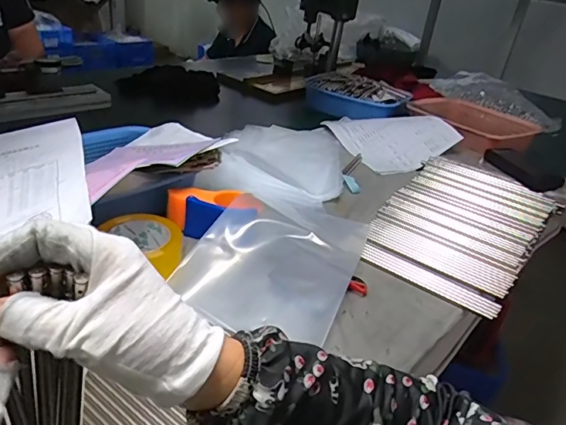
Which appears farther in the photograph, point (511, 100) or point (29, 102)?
point (511, 100)

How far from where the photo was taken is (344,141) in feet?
3.461

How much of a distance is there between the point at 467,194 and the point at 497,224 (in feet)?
0.288

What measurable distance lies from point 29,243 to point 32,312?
0.114 ft

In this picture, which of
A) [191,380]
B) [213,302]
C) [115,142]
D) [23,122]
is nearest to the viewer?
[191,380]

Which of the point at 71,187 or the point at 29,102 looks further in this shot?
the point at 29,102

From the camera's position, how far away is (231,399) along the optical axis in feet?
0.793

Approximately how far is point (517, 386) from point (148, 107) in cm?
145.8

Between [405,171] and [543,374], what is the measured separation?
3.488ft

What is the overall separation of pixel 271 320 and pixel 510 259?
40.2cm

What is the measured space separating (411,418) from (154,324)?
169 mm

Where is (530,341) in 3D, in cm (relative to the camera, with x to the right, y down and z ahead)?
(84.9, 44.3, 156.4)

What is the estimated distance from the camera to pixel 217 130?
1.276 metres

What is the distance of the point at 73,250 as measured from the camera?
8.83 inches

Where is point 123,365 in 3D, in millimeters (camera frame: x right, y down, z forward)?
(-75, 72, 215)

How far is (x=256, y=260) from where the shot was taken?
1.932 ft

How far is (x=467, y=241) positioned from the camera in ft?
2.383

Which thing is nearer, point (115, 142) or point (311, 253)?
point (311, 253)

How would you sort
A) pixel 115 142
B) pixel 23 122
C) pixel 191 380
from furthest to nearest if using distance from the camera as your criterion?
pixel 23 122 > pixel 115 142 > pixel 191 380

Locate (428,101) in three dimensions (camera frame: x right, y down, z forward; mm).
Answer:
(374, -284, 1170)

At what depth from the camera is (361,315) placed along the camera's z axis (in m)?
0.565

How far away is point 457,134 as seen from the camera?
97.4 cm

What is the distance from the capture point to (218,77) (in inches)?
52.79
